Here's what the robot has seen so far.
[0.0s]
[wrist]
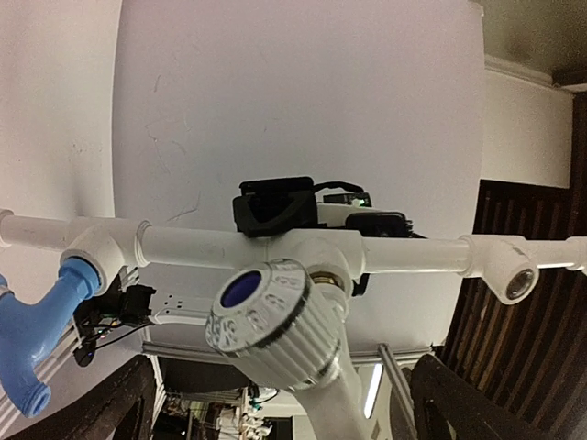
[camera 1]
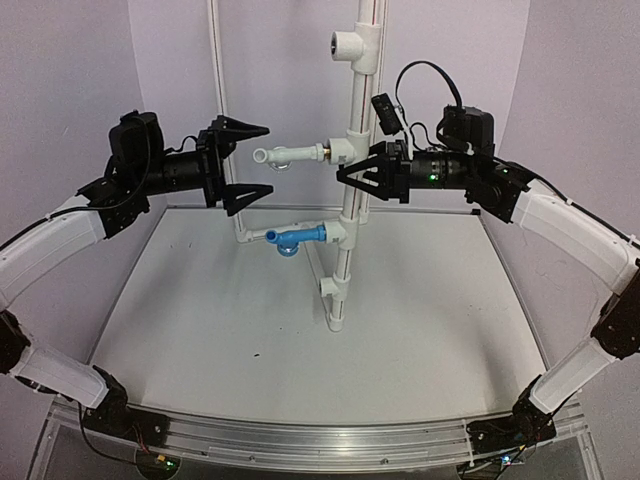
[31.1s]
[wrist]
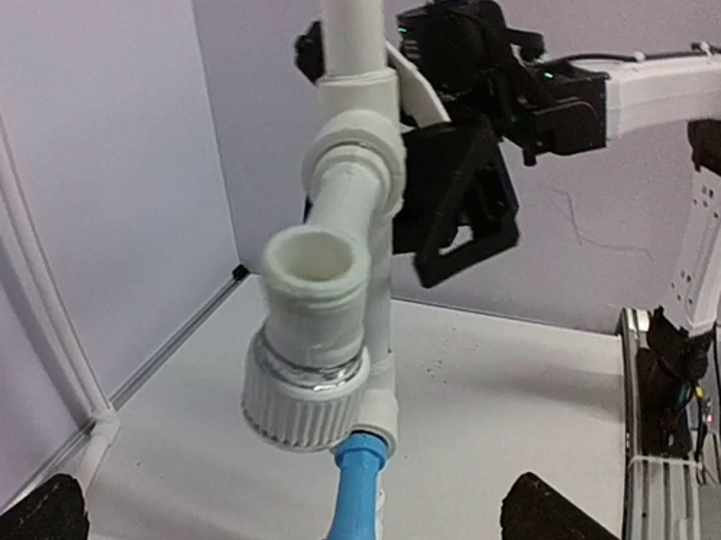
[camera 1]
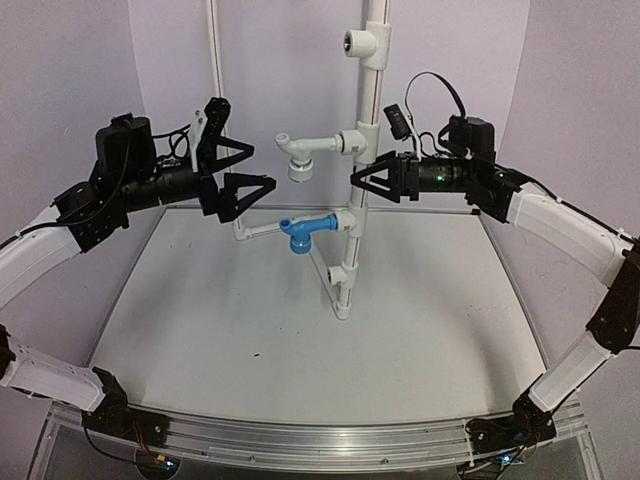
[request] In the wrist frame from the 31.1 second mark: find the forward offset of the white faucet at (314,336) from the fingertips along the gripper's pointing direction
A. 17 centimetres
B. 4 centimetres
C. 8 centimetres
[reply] B.
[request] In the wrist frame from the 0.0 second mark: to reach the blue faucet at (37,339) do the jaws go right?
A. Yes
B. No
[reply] B.
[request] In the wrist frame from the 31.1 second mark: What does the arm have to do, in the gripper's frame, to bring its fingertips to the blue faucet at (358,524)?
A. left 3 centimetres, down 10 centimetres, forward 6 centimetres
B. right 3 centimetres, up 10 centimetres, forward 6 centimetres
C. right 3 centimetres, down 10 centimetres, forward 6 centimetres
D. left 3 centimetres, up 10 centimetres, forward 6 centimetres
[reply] C.
